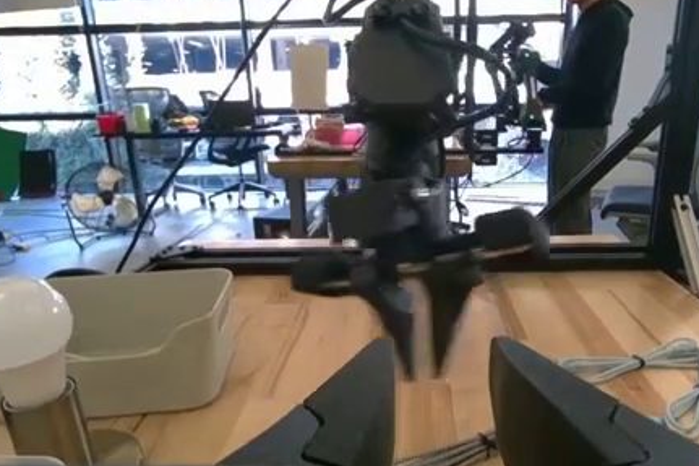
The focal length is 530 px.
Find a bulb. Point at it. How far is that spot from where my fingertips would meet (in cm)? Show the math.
Where the fingertips would meet: pixel (446, 365), depth ≈ 11.0 cm
Bulb: pixel (13, 317), depth ≈ 28.7 cm
Forward = object depth − fingertip depth = 28.7 − 11.0 = 17.7 cm
Right of the fingertips ≈ -22.2 cm
Down from the fingertips ≈ 0.5 cm
Straight-line distance = √(forward² + right² + down²) = √(17.7² + (-22.2)² + 0.5²) = 28.4 cm
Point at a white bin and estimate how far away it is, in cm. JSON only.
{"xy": [175, 349], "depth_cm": 41.3}
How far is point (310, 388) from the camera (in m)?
0.463
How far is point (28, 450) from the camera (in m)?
0.304
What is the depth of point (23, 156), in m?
3.714
